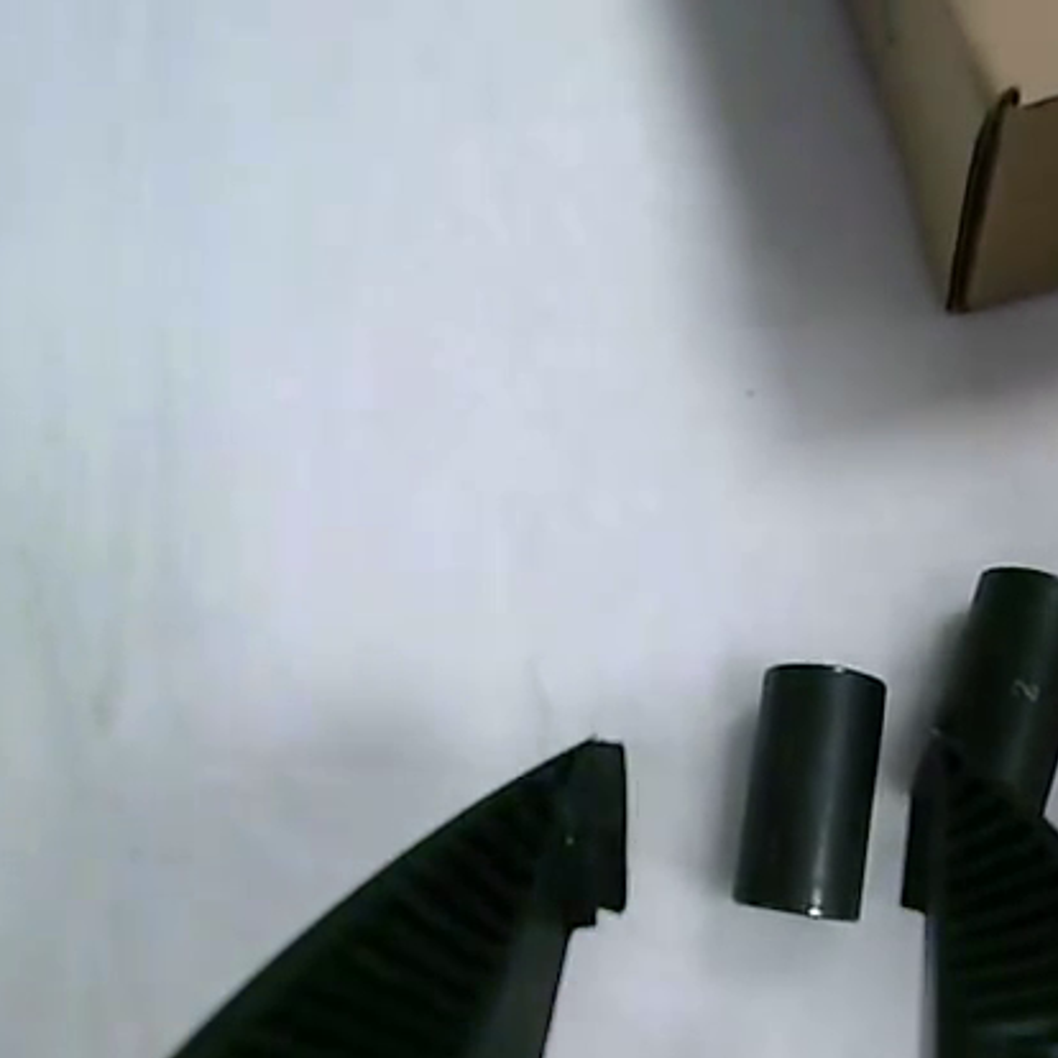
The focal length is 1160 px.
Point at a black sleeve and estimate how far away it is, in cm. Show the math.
Location: (808, 790)
Edges: (795, 913), (828, 665)
Size in the image = sqrt((828 - 795)**2 + (913 - 665)**2) = 250 px
Physical size ~ 3.3 cm
Distance = focal length * physical size / size in the image = 1160 * 3.3 / 250 = 15.3 cm
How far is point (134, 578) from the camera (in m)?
0.190
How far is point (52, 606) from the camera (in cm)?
19.0
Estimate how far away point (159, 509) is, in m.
0.192
